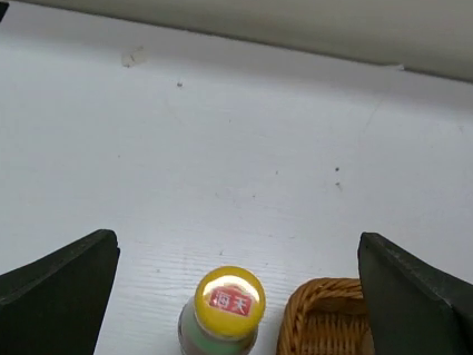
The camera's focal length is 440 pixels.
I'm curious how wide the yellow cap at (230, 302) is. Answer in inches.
About 1.3 inches.
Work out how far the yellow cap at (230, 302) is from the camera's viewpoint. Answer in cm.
The camera is 19.9 centimetres from the yellow cap at (230, 302).
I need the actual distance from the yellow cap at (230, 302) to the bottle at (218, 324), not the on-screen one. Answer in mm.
Close to 11 millimetres.
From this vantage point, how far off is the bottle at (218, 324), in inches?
Roughly 7.7 inches from the viewpoint.
